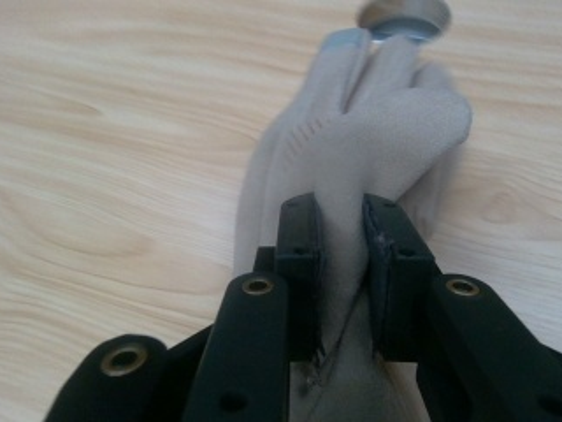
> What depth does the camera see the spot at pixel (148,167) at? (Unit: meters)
0.184 m
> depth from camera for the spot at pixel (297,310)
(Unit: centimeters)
8.0 cm
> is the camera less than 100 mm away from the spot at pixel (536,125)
no
